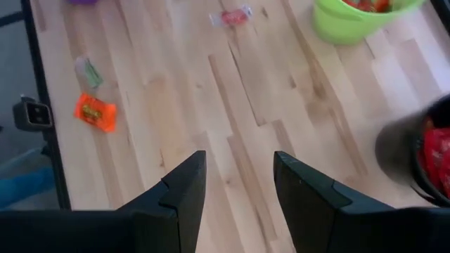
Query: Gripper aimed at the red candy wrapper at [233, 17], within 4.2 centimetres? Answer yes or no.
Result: No.
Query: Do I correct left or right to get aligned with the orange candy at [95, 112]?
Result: Left.
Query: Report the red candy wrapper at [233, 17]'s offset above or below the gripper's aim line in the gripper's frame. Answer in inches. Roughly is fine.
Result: 4 inches up.
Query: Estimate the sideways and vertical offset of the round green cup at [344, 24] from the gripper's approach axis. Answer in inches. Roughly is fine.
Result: 6 inches to the right and 3 inches up.
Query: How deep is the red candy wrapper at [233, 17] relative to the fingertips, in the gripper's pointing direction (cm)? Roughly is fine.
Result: About 38 centimetres.
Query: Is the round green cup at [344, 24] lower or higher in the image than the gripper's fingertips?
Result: Higher.
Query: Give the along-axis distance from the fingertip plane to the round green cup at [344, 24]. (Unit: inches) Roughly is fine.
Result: About 10 inches.
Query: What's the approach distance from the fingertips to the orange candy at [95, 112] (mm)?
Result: About 294 millimetres.
